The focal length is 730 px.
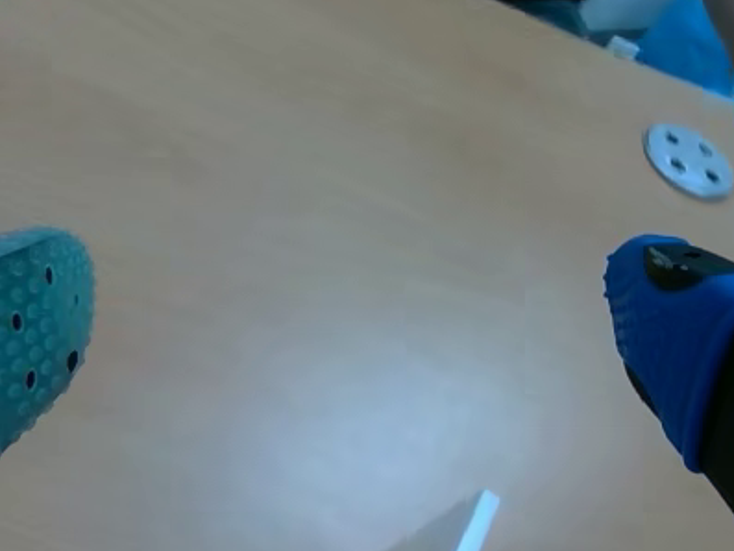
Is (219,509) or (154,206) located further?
(154,206)

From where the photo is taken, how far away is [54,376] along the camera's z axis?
11.4 cm

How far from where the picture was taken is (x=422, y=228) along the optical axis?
41.6 centimetres

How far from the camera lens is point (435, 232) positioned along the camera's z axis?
41.7 centimetres

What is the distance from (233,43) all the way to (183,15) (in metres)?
0.036

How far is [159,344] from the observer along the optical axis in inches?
13.09

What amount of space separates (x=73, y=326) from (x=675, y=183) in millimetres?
479

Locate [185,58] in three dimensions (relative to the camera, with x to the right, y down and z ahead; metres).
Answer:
(-0.108, -0.130, 0.435)

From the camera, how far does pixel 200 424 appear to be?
318 mm

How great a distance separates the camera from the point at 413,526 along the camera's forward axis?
1.049 feet

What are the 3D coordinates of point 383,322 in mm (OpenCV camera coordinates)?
(9, 24, 374)

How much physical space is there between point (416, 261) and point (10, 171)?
209 millimetres

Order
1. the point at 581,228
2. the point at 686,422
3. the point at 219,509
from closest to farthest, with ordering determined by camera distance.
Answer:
the point at 686,422 < the point at 219,509 < the point at 581,228

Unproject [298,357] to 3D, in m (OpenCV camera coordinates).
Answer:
(-0.032, 0.039, 0.349)

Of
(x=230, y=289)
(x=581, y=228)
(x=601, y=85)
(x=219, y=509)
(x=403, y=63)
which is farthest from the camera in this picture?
(x=601, y=85)

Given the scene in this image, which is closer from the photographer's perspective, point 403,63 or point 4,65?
point 4,65

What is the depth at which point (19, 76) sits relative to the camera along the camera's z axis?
0.391 m

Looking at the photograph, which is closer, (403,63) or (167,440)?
(167,440)

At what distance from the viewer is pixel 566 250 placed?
439 mm

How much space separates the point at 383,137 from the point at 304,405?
187 mm

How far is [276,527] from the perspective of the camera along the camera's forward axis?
0.997 feet

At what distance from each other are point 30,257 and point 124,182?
0.283 meters
